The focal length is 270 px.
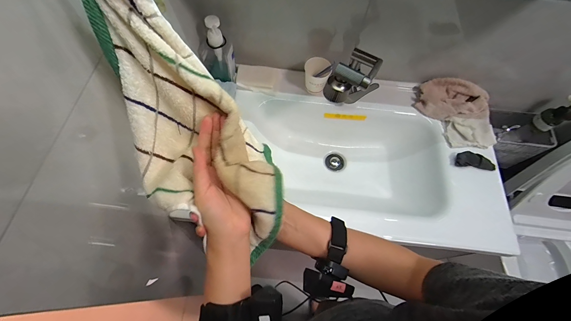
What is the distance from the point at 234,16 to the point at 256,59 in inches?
6.11

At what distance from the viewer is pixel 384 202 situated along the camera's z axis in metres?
0.74

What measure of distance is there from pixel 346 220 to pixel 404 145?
296 mm

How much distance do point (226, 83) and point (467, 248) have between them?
2.361 feet

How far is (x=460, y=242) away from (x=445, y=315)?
38.8 cm

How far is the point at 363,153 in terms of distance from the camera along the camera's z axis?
0.83m

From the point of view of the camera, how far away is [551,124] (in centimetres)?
78.4

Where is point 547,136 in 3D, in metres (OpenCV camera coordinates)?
(0.815, -0.076, 0.819)

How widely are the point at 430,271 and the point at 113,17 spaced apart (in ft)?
1.53

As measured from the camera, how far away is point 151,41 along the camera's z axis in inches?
11.28

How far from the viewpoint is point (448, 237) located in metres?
0.60

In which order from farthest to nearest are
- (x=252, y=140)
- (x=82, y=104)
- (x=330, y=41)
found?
(x=330, y=41), (x=252, y=140), (x=82, y=104)

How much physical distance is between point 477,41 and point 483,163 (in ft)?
2.32

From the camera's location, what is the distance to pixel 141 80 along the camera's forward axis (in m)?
0.32

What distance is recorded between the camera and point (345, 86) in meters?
0.53

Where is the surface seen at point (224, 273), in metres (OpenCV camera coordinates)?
(-0.073, 0.136, 0.320)

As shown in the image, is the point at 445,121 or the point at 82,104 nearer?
the point at 82,104

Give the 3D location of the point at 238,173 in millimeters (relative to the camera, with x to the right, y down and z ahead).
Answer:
(-59, 16, 329)

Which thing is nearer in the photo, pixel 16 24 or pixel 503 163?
pixel 16 24

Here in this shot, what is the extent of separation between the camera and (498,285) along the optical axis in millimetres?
262

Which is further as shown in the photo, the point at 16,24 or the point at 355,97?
the point at 355,97

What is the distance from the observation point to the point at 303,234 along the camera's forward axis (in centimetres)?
37.6

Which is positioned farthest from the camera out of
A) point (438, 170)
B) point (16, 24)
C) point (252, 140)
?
point (438, 170)
